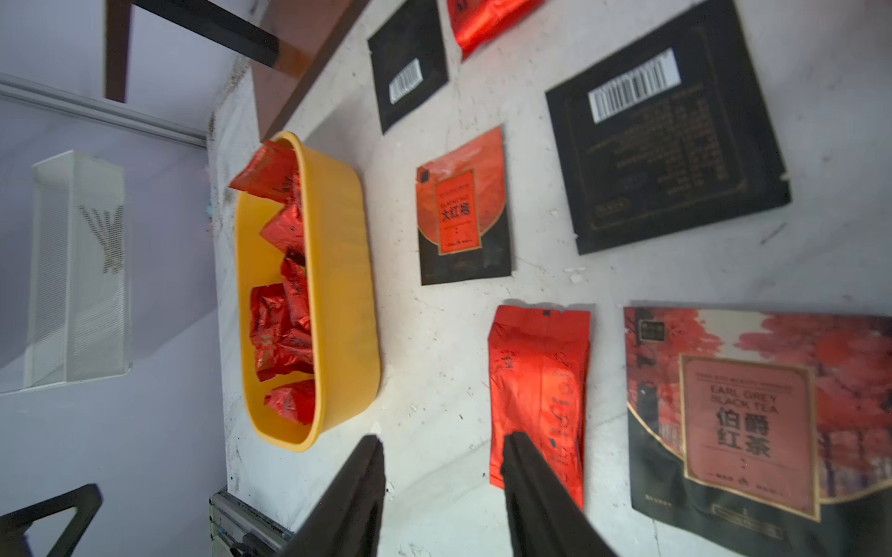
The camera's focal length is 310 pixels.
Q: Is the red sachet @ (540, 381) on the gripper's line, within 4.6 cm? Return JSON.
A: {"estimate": false}
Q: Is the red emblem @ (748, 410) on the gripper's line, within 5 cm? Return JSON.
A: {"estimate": false}
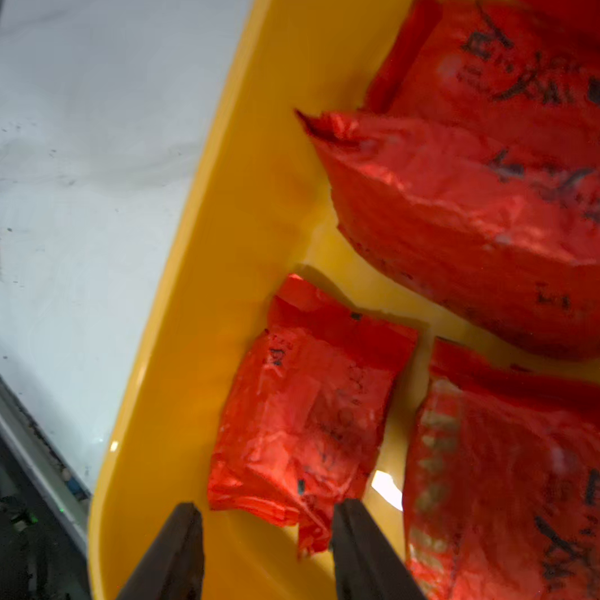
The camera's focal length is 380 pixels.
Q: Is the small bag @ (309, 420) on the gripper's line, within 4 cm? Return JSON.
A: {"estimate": true}
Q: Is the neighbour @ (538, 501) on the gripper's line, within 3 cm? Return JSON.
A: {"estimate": false}
